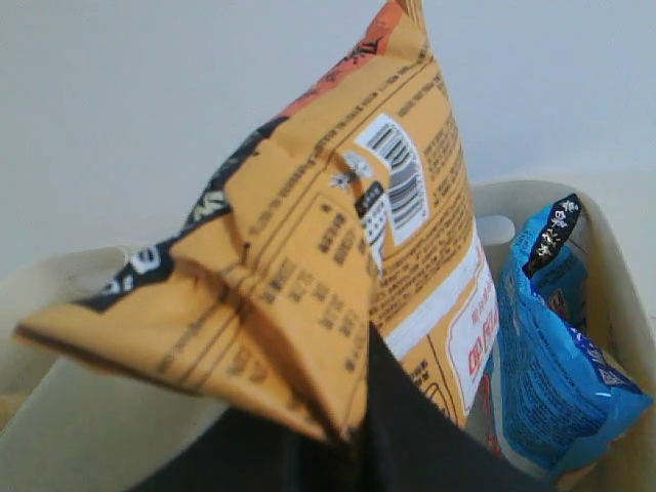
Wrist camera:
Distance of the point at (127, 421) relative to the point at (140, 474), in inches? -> 1.7
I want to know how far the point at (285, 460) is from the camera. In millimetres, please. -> 64
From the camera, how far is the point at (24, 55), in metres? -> 0.376
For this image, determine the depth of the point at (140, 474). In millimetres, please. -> 406
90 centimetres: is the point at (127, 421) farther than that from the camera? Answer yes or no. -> no
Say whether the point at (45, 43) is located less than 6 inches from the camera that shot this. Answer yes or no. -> no
